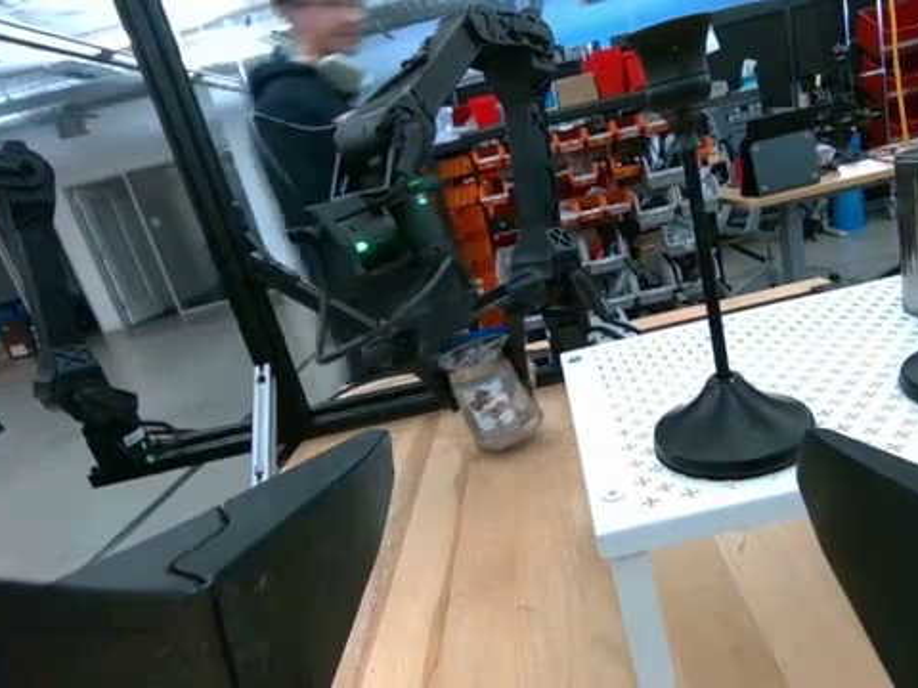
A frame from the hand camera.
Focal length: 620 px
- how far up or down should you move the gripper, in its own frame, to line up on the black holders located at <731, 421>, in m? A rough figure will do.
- Move the gripper 0.06 meters down.
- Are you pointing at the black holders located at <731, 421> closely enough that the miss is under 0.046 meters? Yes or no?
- no
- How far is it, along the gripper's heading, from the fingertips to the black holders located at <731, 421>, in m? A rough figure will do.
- That'd be 0.13 meters.
